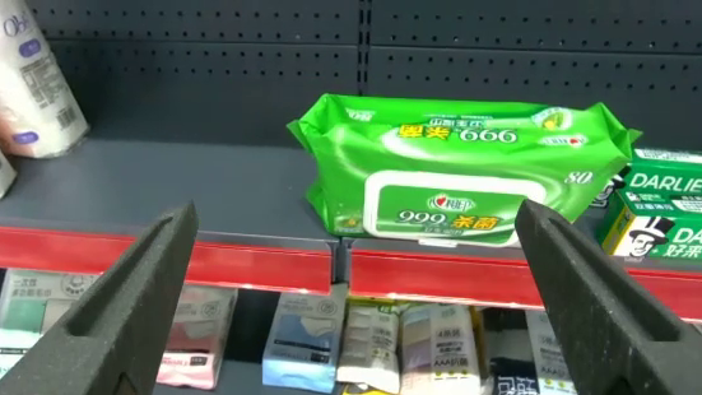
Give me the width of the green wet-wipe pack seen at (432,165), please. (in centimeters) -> 10.2 centimeters
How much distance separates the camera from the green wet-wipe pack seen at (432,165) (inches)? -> 10.2 inches
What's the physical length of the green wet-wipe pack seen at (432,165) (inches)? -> 7.2 inches
